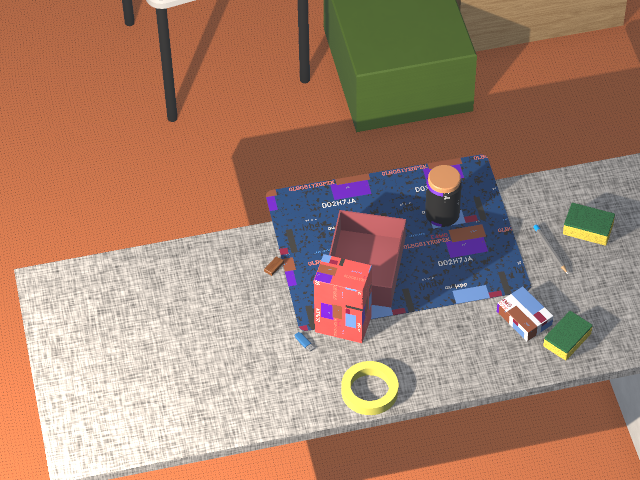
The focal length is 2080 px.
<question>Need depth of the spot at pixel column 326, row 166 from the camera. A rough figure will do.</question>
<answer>approx. 5.5 metres</answer>
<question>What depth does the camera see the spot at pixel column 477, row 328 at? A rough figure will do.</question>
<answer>approx. 4.1 metres</answer>
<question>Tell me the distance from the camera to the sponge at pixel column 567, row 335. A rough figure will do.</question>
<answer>approx. 4.1 metres</answer>
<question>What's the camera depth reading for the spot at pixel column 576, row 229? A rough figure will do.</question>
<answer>approx. 4.2 metres</answer>
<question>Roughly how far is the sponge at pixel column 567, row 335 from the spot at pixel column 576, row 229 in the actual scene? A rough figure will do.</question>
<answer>approx. 0.3 metres</answer>
